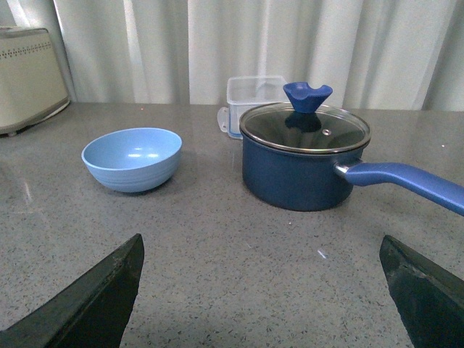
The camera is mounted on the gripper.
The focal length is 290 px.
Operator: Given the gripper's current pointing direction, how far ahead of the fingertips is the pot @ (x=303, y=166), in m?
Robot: Approx. 0.212 m.
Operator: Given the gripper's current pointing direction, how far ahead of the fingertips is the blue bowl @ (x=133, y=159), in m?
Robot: Approx. 0.331 m.
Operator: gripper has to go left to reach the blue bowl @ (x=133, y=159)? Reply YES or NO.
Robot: YES
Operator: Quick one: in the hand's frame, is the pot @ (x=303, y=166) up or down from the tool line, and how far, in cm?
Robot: Move 8.2 cm down.
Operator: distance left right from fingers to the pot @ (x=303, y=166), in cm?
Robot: From here, 7.1 cm to the right.
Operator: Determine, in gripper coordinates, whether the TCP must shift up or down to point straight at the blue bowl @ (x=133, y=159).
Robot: You'd move down.
